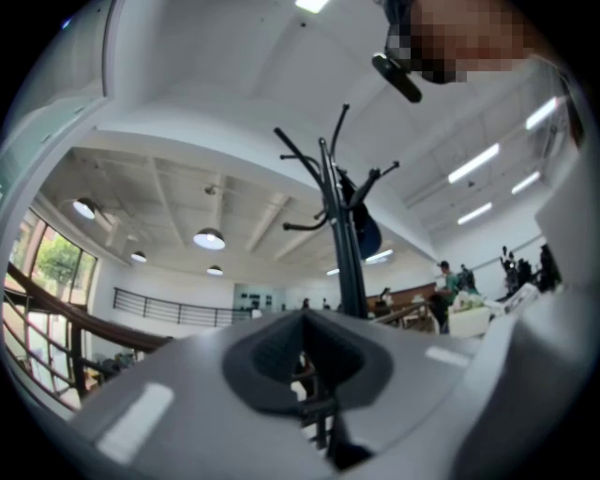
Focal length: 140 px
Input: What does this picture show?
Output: A fisheye view of a bright indoor space with a white ceiling, a dark stand with branching hooks in the middle, hanging lamps and large windows on the left, and people in the background on the right.
Input: Find the distance between the spot at pixel 350,142 and the camera. I need it in meters.
Output: 2.23 m.
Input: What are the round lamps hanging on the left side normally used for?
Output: They are normally used to light up the room.
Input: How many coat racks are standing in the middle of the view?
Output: There is one coat rack in the middle of the view.
Input: Any idea how far the spot at pixel 273,229 is from the spot at 342,234, in meters?
Output: 4.31 m.
